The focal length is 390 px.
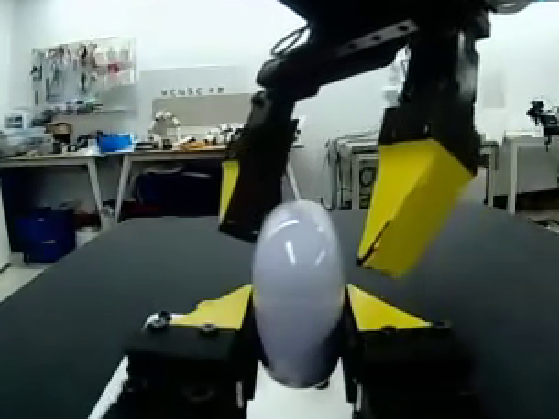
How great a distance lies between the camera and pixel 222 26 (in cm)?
291.5

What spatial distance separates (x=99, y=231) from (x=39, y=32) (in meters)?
2.119

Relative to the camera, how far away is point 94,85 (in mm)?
2997

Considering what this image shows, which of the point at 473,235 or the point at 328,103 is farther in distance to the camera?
the point at 328,103

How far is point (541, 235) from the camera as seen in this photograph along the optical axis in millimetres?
461

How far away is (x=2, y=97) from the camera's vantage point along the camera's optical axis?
9.616 feet

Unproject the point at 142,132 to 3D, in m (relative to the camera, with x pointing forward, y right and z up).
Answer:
(3.059, -1.161, 0.612)

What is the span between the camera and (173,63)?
9.761 ft

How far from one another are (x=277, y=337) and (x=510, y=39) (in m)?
3.749

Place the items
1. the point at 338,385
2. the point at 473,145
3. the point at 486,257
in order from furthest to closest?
the point at 486,257
the point at 338,385
the point at 473,145

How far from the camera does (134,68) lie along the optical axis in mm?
2966

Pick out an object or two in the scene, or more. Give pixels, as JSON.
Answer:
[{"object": "earbud case", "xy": [299, 279]}]

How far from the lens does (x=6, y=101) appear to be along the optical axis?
2992 mm

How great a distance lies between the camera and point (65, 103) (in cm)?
304.0

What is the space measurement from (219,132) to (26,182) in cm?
184.4

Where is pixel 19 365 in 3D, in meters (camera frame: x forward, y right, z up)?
(0.239, -0.205, -0.133)

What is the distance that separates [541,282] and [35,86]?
12.906ft

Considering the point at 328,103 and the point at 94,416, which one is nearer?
the point at 94,416
